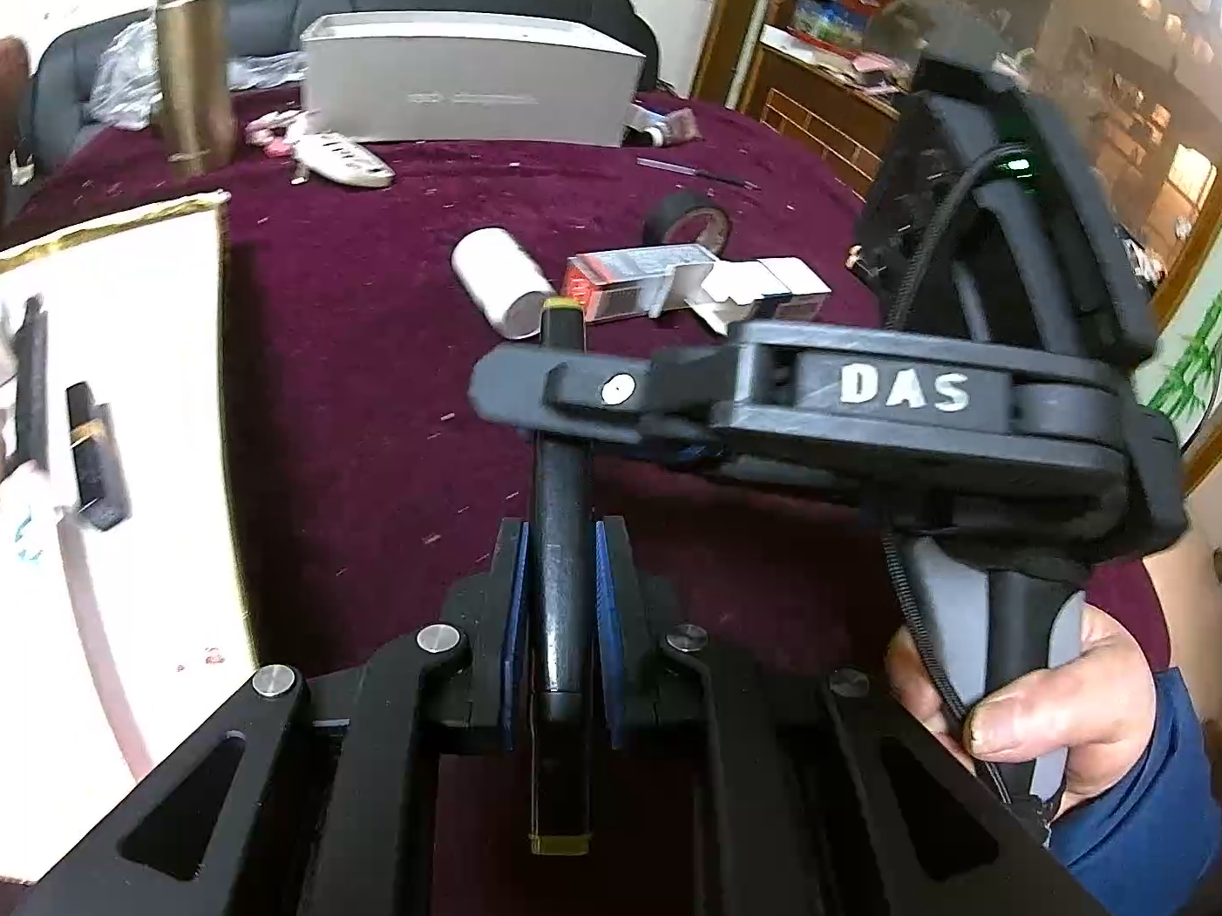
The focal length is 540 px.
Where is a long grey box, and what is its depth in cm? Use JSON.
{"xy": [466, 82], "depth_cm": 38.0}
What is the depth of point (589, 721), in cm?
9.2
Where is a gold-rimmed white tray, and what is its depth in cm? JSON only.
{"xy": [144, 230], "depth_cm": 24.4}
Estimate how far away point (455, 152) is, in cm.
40.3
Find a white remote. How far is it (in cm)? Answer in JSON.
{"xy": [344, 160], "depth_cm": 33.5}
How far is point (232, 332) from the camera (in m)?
0.234
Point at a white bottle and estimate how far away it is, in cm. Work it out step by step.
Location: (498, 280)
Opposite edges: (474, 303), (534, 260)
Apparent size = √((534 − 474)² + (303 − 260)²) = 74 px
Physical size ≈ 3.6 cm
Depth = focal length × physical size / apparent size = 540 × 3.6 / 74 = 26.3 cm
